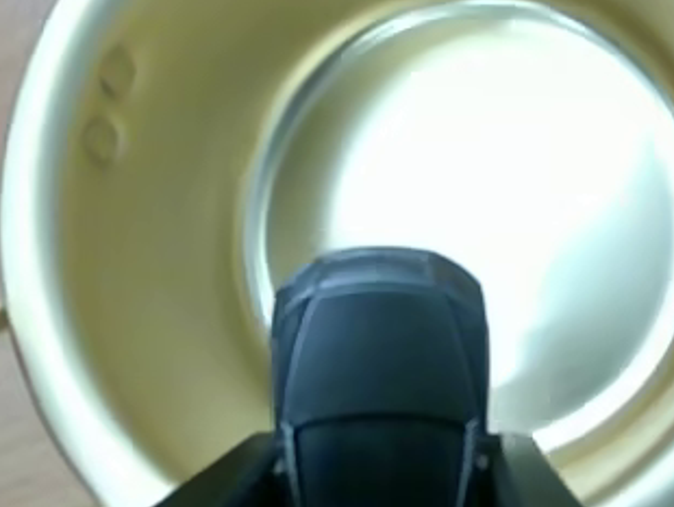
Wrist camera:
Please tell me the depth of the small dark toy car at (381,479) as seen from the camera. Answer in cm.
9.9cm
Nearer to camera: the point at (438,277), or the point at (122,29)?
the point at (438,277)
How far is the point at (303,149) to the small dark toy car at (381,479) (cm)?
14.7cm
Could you check which is nearer to the camera, the point at (429,334) or the point at (125,307)?
the point at (429,334)
how far is it the point at (122,29) to the point at (438,277)
Answer in cm.
11.9cm
What's the range from the camera to the point at (638,218) (cm)?
19.8cm
Taking 30cm as the threshold, is the point at (303,149) beyond it from the camera? Write 1 for yes and 0 for no.
0
is the point at (301,11) closer than 40cm to the camera
Write 1 for yes and 0 for no.
1
